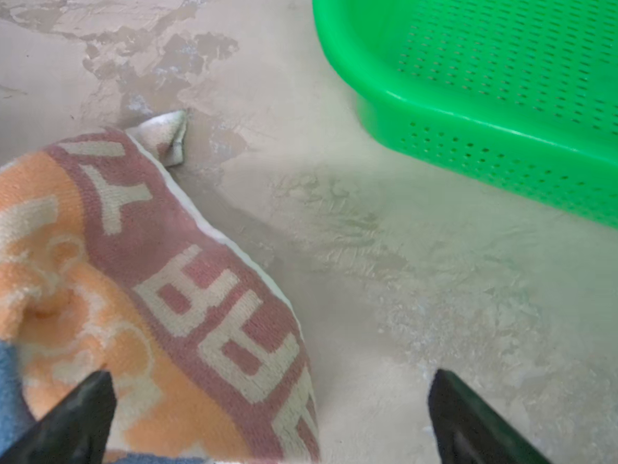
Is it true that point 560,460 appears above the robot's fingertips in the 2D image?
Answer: No.
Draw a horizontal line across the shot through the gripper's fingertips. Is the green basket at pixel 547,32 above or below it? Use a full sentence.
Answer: In the shot, the green basket at pixel 547,32 is above the gripper's fingertips.
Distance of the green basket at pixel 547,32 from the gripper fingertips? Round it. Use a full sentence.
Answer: Right now, the green basket at pixel 547,32 is 30 centimetres from the gripper tips.
